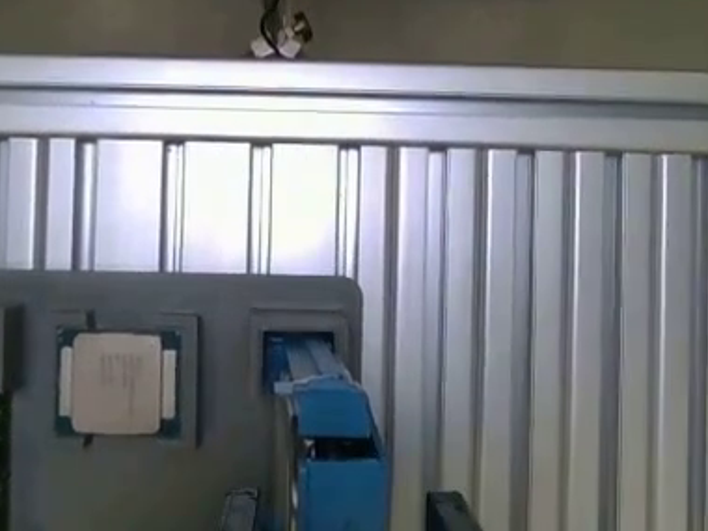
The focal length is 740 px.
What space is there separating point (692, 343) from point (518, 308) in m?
0.080

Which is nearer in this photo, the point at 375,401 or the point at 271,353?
the point at 271,353

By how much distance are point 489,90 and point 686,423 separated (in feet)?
0.573

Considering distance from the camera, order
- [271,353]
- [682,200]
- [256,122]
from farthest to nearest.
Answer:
[682,200] → [256,122] → [271,353]

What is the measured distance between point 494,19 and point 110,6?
61.7 cm

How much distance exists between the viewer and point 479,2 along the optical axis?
3.869ft

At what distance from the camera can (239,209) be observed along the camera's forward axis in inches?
12.83

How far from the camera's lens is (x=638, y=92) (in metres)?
0.342

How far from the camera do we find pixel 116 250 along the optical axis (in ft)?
1.052

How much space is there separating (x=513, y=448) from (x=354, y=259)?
11.0 cm

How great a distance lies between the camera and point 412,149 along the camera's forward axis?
334mm

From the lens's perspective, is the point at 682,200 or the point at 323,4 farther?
the point at 323,4

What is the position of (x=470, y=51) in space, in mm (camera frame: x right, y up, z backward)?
(185, 344, -1177)

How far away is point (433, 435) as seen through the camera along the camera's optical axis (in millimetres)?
336

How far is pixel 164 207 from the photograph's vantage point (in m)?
0.323

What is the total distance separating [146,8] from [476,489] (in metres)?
1.018

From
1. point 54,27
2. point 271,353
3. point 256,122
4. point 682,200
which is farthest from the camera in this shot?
point 54,27

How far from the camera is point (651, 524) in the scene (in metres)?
0.346

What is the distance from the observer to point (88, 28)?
1119mm

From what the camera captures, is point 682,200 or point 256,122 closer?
point 256,122

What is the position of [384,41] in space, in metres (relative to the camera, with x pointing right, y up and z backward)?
(0.048, 0.357, -1.161)

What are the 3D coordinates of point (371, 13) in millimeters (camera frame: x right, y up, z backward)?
(28, 403, -1159)

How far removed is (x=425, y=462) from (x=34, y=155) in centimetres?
22.3
